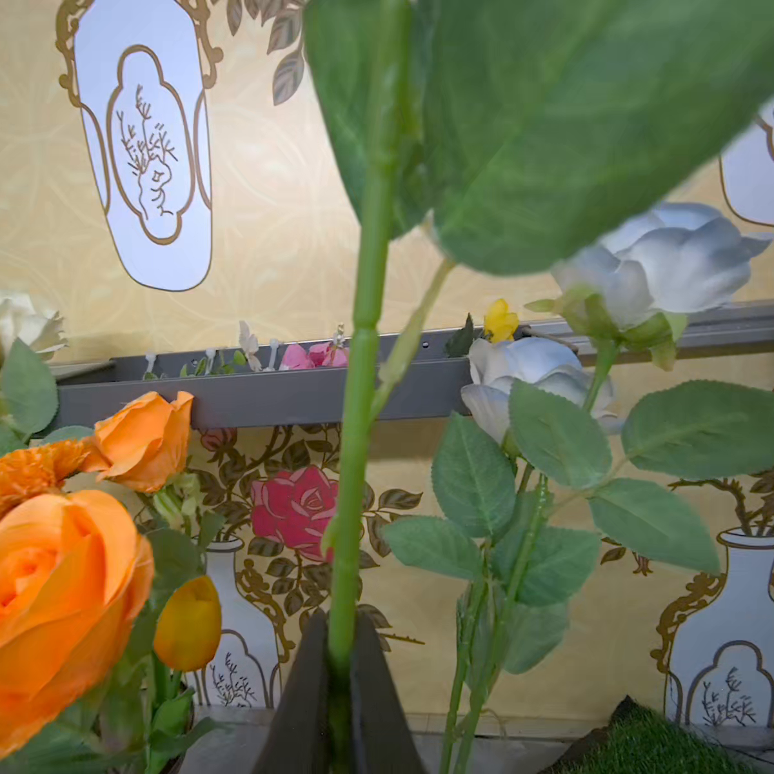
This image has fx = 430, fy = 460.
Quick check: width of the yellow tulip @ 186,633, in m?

Approximately 0.033 metres

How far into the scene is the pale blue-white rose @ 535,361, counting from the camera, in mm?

Approximately 214 millimetres

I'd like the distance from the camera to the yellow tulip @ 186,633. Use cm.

Approximately 22.3 centimetres

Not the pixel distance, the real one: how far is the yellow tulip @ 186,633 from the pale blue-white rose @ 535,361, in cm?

Approximately 21.7 centimetres

